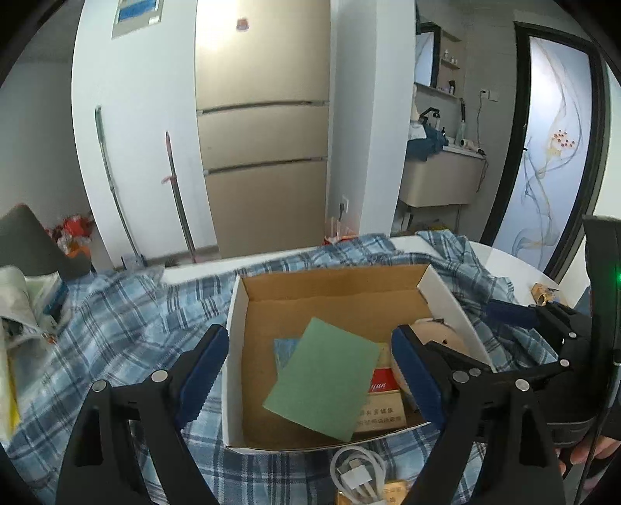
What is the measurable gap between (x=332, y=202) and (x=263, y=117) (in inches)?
37.40

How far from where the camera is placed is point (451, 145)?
1.340m

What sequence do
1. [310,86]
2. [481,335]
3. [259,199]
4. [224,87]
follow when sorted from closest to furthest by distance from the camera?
[481,335], [224,87], [310,86], [259,199]

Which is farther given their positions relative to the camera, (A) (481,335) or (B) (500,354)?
(A) (481,335)

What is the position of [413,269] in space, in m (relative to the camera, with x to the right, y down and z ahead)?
(0.134, 0.009, 0.290)

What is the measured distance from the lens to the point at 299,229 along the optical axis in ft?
3.751

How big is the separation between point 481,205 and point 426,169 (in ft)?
2.917

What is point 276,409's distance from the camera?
5.89 inches

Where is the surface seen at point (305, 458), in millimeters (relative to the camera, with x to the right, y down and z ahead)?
(-4, 159, 144)

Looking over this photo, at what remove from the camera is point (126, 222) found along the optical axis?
124.0cm

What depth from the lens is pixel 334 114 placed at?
1.313m

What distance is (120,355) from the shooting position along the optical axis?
0.185 meters

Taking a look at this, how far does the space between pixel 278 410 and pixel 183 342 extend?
0.137 meters

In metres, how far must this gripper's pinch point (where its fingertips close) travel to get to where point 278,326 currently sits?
0.134

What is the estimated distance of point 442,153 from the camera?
1157 mm

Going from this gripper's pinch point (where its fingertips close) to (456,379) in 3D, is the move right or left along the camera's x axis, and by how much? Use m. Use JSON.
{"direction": "right", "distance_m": 0.051}

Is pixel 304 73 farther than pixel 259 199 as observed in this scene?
No

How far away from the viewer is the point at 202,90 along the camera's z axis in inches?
25.19

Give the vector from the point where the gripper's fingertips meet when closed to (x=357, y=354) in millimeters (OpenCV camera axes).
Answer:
(41, 46, 65)

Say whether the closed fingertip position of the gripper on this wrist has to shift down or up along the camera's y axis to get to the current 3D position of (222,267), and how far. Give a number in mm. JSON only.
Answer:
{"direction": "up", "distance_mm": 27}

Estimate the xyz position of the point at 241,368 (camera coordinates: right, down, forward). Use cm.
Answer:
(-6.8, 10.4, 21.1)

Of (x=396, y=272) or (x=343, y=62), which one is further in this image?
(x=343, y=62)

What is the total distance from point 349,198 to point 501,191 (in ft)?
4.303

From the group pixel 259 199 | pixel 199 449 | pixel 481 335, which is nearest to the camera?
pixel 199 449

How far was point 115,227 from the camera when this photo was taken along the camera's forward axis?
1.213m

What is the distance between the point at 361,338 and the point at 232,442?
0.142 meters

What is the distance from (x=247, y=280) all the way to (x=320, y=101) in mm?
866
